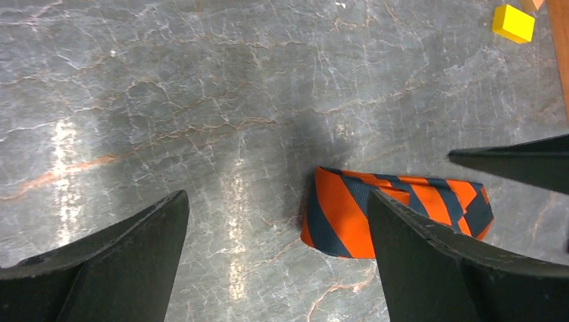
**Question:** what depth is point x=238, y=177 at
Give it in centimeters.
**Answer:** 23.7

**Question:** Which is the closer of the two, point x=247, y=43 or point x=65, y=121?
**Answer:** point x=65, y=121

**Question:** Depth comparison between point x=356, y=187 and point x=403, y=56: which is farther?
**Answer:** point x=403, y=56

**Question:** How far from the camera would you say point x=166, y=320 is? Give it in centimeters.
**Answer:** 22.6

